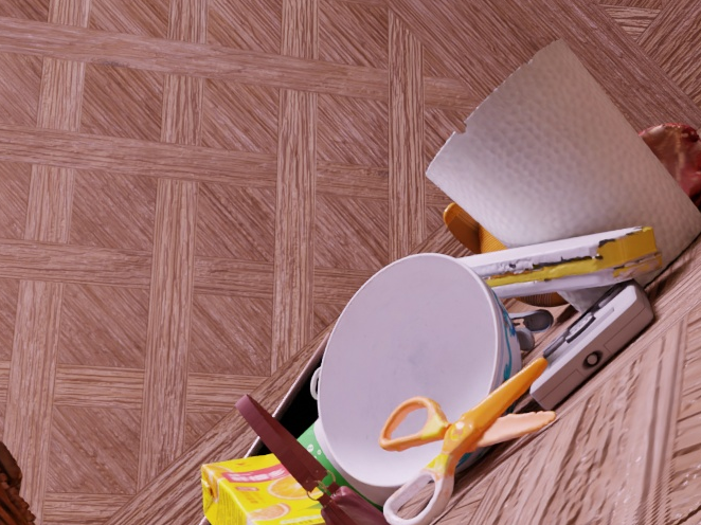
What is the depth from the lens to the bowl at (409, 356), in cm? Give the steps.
Edges: (490, 288), (324, 455)
Actual size across the view ≈ 14.6 cm
Apparent size = √((490 − 324)² + (455 − 288)²) = 235 px
Focal length ≈ 970 px
Depth = focal length × actual size ÷ apparent size = 970 × 14.6 ÷ 235 = 60.3 cm
